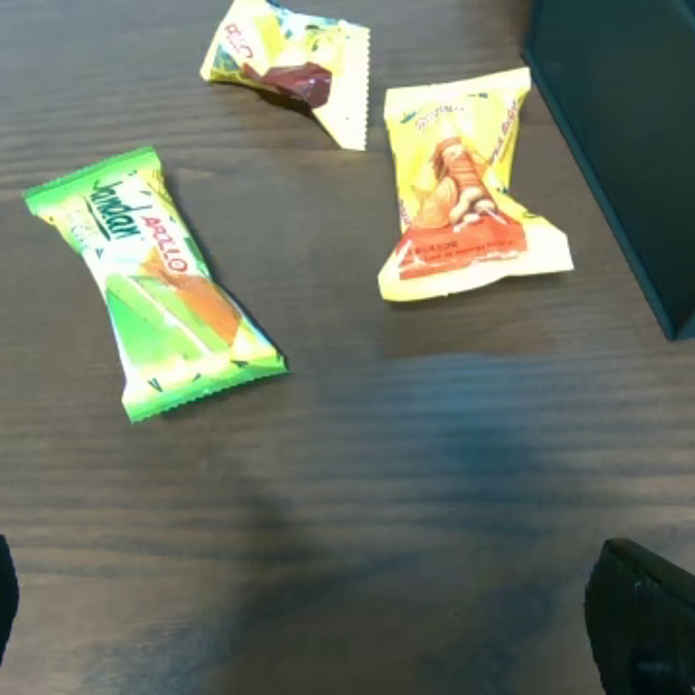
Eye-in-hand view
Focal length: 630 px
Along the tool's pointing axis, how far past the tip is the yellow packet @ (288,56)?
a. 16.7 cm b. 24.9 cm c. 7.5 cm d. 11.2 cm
b
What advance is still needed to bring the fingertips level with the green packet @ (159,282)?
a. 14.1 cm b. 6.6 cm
a
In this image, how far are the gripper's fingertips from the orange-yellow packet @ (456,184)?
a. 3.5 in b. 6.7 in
b
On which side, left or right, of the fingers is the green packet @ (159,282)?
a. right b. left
b
